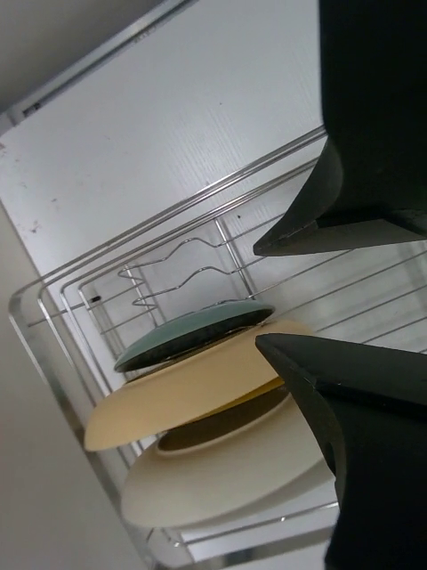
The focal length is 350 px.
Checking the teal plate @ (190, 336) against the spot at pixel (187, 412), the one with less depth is the spot at pixel (187, 412).
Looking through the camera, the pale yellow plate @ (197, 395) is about 19.8 cm away.
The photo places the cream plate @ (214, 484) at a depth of 20.5 cm.
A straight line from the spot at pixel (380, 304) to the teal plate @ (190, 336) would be 21.9 cm long.
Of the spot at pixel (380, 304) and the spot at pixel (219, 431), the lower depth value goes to the spot at pixel (219, 431).
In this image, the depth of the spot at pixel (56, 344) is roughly 39.1 cm.
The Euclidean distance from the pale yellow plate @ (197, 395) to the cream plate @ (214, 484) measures 5.7 cm.
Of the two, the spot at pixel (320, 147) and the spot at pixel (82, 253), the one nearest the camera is the spot at pixel (320, 147).
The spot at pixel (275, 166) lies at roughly 35.4 cm from the camera.
